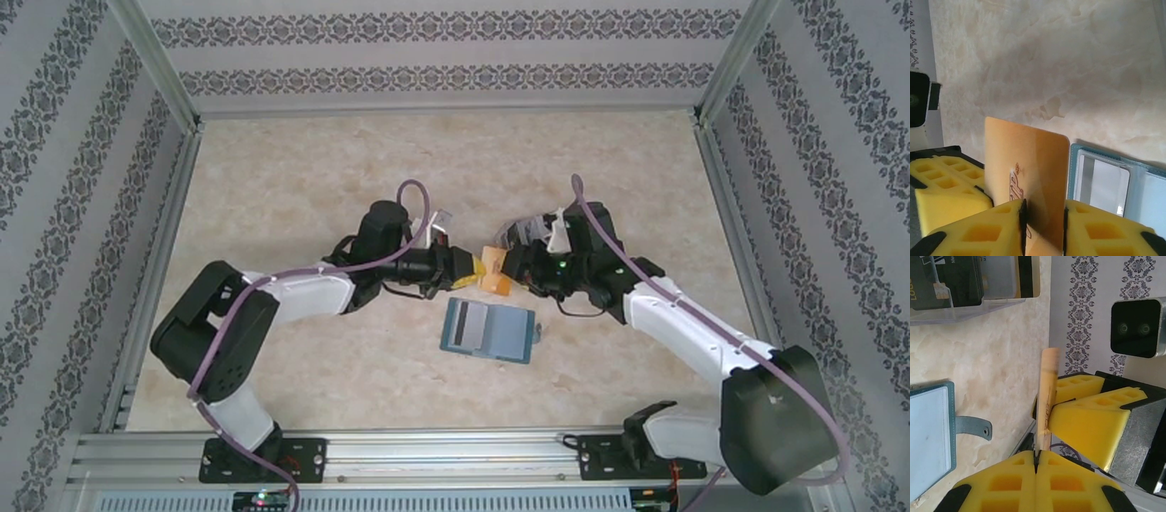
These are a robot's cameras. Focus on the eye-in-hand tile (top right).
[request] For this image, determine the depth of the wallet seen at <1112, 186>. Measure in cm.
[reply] 19.4 centimeters
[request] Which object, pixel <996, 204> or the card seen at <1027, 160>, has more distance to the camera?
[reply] pixel <996, 204>
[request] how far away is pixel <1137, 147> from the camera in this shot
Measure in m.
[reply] 0.182 meters
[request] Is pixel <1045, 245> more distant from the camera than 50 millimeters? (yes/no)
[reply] yes
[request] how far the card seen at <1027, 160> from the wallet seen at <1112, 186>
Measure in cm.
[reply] 13.7 centimeters
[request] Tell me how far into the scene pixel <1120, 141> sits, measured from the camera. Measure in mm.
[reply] 195 millimeters
